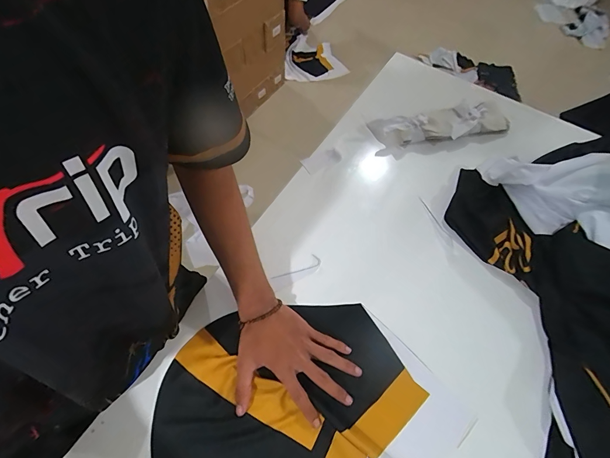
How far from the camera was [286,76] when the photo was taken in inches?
78.00

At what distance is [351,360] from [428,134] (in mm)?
454

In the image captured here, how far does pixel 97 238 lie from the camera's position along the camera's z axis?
9.30 inches

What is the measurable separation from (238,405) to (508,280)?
1.477ft

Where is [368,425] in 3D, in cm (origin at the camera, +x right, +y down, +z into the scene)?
(8.4, 26.0, 43.6)

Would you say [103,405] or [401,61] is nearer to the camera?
[103,405]

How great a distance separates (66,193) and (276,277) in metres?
0.36

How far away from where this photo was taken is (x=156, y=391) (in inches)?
17.72

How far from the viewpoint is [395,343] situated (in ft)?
1.61

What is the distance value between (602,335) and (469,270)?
0.589 feet

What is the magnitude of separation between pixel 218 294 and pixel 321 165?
1.039 feet

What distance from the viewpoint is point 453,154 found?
651 mm

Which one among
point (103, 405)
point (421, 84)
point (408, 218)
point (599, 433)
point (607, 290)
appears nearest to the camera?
point (103, 405)

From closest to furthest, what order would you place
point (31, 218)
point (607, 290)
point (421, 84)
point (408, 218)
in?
point (31, 218) < point (607, 290) < point (408, 218) < point (421, 84)

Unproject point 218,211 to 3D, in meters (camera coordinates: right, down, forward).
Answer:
(-0.115, -0.024, 0.442)

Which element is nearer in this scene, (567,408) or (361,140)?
(567,408)

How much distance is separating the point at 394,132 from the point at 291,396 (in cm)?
51.0

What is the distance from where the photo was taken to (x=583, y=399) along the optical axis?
43.3 centimetres

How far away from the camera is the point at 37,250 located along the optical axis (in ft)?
0.68

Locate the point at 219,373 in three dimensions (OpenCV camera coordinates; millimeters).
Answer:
(-119, 200, 458)

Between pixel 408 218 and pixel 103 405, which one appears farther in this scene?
pixel 408 218

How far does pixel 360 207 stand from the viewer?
0.63 meters

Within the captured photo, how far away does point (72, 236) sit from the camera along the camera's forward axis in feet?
0.73
